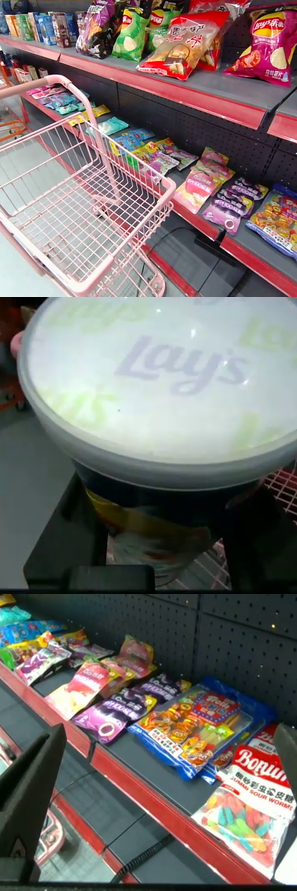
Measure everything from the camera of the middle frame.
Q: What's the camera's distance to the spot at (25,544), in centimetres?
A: around 109.9 centimetres
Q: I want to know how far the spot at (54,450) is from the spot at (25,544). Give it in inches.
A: around 23.0 inches
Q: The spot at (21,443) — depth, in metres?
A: around 1.593 metres
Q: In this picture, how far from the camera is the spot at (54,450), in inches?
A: around 60.4 inches
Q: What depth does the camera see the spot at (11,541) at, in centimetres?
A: around 111.5 centimetres
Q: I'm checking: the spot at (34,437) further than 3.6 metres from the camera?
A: no
